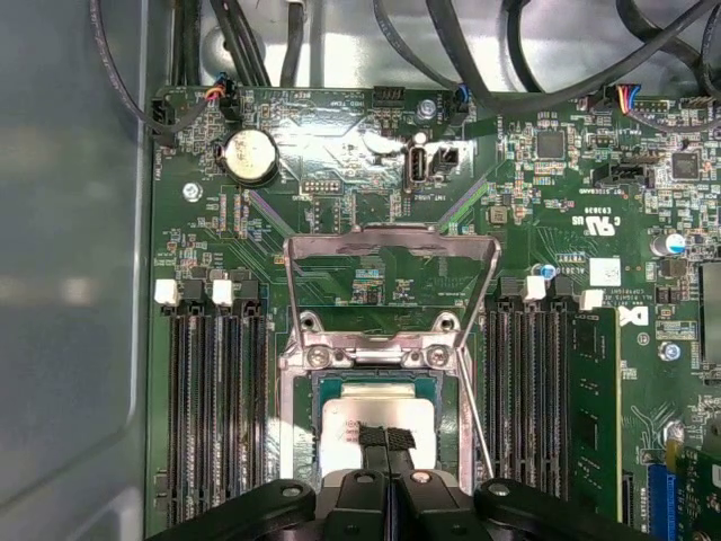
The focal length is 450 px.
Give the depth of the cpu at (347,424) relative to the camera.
17 cm, roughly.
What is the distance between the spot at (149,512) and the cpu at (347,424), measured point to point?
Roughly 9 cm in a straight line.
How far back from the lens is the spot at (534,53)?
20 cm.
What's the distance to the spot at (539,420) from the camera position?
That's 18 cm.
